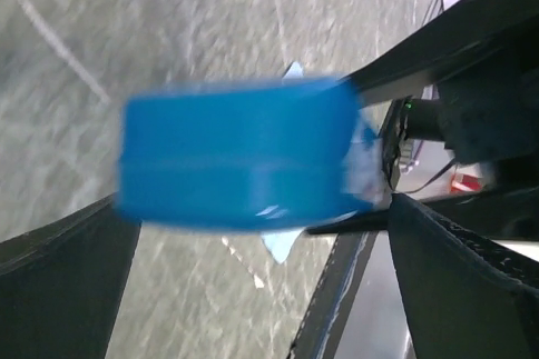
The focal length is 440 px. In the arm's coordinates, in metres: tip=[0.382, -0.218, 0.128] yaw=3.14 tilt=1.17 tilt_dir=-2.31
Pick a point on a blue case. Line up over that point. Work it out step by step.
Blue case: pixel (243, 157)
Spot straight below the gripper: (66, 166)
Gap right in the picture: about -0.053 m (measured parallel to the ground, though from here the point appears right of the landing spot)
Gap up in the picture: about 0.025 m
Picture right, in the arm's axes = (cos(yaw), sin(yaw)) = (cos(3.14), sin(3.14)) = (-1.000, 0.002)
Picture up, in the arm's axes = (-sin(yaw), cos(yaw)) = (-0.002, -1.000)
Move = gap right * picture right + gap up * picture up = -0.053 * (-1.000, 0.002) + 0.025 * (-0.002, -1.000) = (0.053, -0.025) m
New position = tip + move = (0.382, -0.218) + (0.053, -0.025) = (0.435, -0.243) m
Distance to move = sqrt(0.053^2 + (-0.025)^2) = 0.059 m
Lined up before the move (within 0.02 m)? 0.059 >= 0.02, so no
